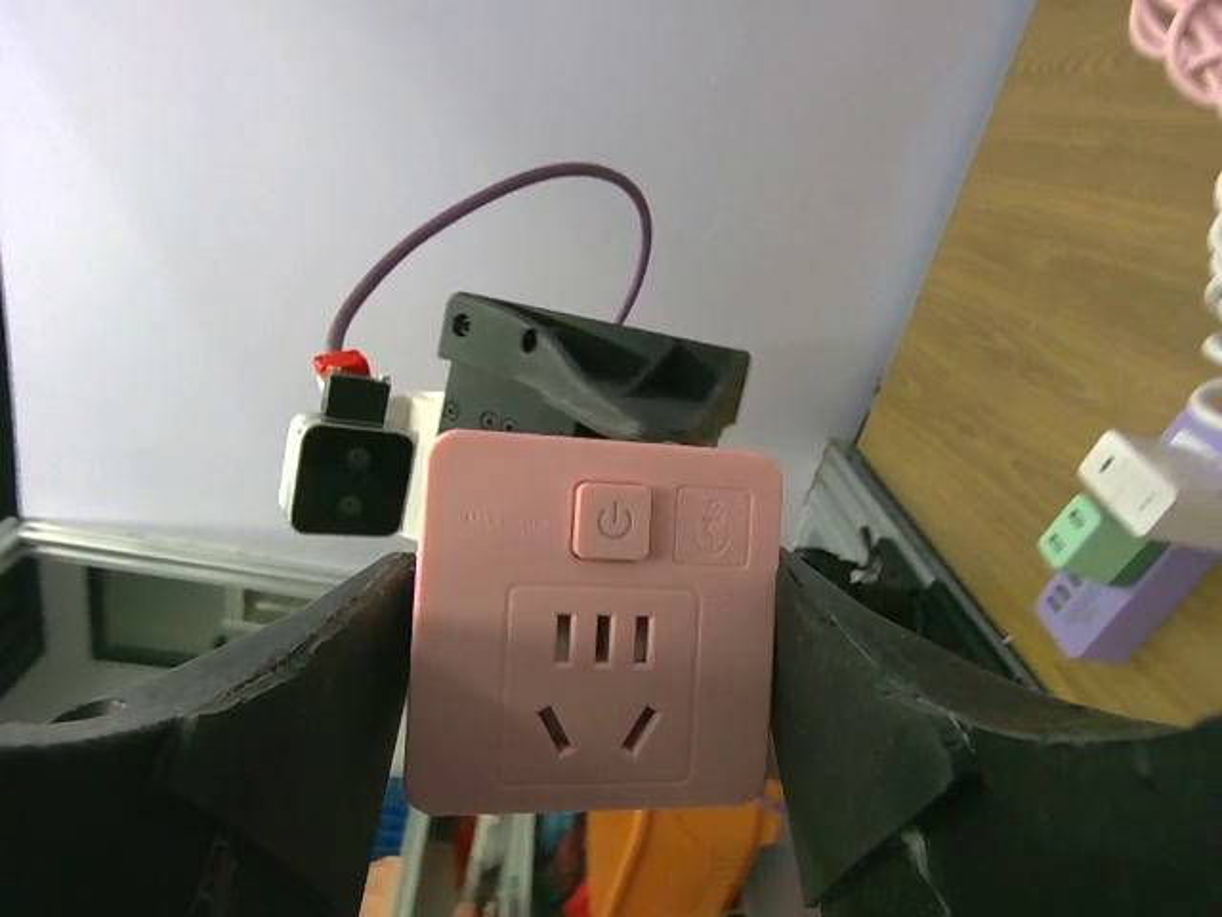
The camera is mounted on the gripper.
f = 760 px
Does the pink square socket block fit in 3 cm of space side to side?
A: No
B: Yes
A

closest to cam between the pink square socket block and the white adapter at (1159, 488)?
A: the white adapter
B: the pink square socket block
B

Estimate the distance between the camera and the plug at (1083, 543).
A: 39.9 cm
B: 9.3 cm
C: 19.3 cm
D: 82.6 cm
A

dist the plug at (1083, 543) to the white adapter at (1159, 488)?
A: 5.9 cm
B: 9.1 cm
A

